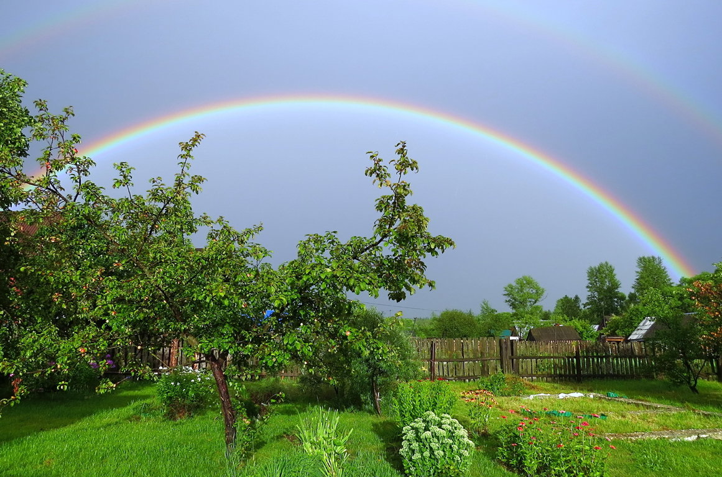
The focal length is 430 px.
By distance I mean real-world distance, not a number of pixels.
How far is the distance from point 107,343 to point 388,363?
5606 mm

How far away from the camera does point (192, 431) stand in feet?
24.6

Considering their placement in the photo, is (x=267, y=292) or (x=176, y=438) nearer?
(x=267, y=292)

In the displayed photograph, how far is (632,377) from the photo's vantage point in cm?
1656

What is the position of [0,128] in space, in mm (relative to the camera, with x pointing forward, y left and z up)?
(8469, 7157, 2194)

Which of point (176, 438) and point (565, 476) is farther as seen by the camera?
point (176, 438)

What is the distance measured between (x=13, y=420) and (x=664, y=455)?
38.4ft

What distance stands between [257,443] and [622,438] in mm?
6180

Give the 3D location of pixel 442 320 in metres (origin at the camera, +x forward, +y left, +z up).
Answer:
(38.19, -7.30, -7.33)

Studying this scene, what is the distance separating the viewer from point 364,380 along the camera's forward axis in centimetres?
939

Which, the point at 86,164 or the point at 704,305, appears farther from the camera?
the point at 704,305

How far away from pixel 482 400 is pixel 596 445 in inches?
88.0

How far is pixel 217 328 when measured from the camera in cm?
518

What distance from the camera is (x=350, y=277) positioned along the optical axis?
4.33 m

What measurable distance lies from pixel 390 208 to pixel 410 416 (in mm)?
3180

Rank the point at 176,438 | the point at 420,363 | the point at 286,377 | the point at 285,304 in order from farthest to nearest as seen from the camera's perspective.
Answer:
1. the point at 286,377
2. the point at 420,363
3. the point at 176,438
4. the point at 285,304

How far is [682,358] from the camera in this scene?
42.1 ft

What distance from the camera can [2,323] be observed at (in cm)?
873

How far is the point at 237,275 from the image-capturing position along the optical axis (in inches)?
191

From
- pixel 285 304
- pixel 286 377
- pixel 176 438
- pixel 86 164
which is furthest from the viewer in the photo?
pixel 286 377

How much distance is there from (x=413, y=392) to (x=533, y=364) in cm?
1198

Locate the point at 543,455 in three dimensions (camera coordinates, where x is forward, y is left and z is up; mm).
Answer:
(5293, -2264, -2700)

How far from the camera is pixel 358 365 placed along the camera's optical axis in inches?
364
